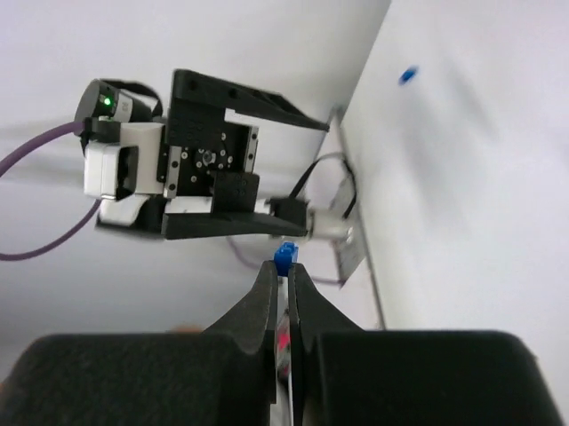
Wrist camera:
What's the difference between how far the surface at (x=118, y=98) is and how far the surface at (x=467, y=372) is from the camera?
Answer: ~11.3 inches.
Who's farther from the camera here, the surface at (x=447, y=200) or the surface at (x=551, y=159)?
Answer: The surface at (x=447, y=200).
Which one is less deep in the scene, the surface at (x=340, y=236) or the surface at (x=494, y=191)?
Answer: The surface at (x=494, y=191).
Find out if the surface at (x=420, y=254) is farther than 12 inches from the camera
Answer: Yep.
